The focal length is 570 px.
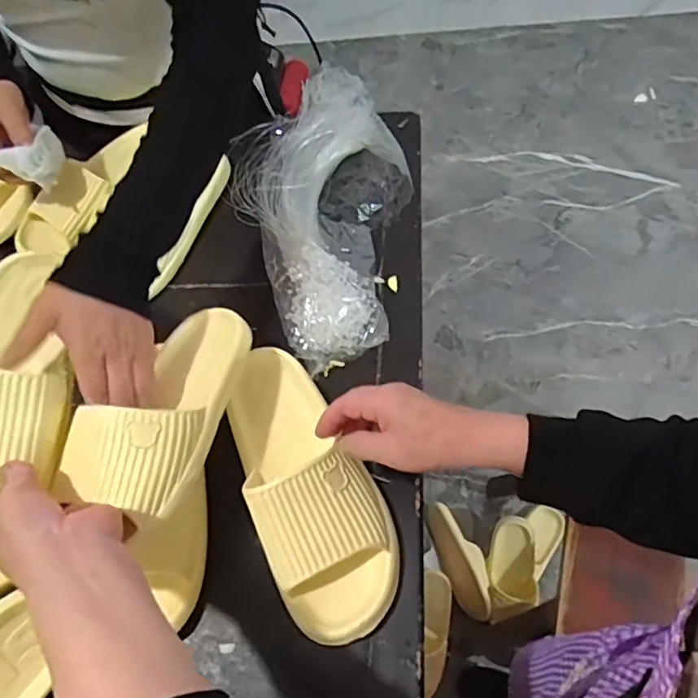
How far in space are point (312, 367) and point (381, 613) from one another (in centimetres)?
23.3

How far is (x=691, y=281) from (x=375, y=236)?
1.394 metres

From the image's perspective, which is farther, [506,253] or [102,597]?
[506,253]

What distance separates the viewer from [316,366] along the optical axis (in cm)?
56.6

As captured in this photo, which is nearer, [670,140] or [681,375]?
[681,375]

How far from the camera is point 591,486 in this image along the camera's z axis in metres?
0.418

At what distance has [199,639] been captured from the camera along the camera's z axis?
469mm

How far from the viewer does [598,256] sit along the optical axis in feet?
5.594

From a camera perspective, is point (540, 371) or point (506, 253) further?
point (506, 253)

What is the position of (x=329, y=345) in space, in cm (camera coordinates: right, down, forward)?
(-2.0, -0.4, 56.5)

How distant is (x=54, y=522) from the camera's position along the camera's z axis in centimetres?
33.8

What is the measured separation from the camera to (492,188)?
1.819 meters

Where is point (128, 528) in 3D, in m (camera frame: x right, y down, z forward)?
(-0.156, 0.127, 0.403)

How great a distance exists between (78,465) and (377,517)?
237mm

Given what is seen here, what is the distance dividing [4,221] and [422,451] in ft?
1.965

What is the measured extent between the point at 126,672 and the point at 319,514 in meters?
0.203

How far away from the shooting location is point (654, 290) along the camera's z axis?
163.0 cm

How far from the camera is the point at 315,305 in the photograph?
568mm

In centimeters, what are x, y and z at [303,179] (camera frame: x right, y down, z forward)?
(-5.4, -20.0, 66.8)

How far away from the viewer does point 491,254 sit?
1.740 meters

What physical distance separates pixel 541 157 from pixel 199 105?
1.522 m

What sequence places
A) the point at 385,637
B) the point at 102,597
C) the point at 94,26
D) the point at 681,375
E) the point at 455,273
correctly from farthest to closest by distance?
the point at 455,273 → the point at 681,375 → the point at 94,26 → the point at 385,637 → the point at 102,597

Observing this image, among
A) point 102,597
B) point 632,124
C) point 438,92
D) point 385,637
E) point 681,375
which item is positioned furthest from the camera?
point 438,92
